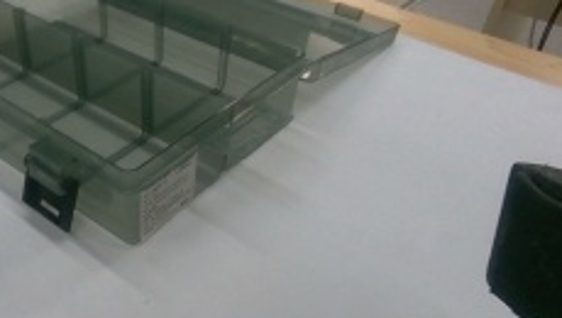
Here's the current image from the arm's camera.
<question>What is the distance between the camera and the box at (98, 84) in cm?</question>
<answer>~27.3 centimeters.</answer>
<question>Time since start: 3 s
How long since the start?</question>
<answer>It has been 3 seconds since the start.</answer>
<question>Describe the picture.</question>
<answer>An open, see-through greenish plastic box with compartments sits on a white surface, with a dark object at the right edge.</answer>
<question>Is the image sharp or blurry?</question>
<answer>Somewhat blurry</answer>
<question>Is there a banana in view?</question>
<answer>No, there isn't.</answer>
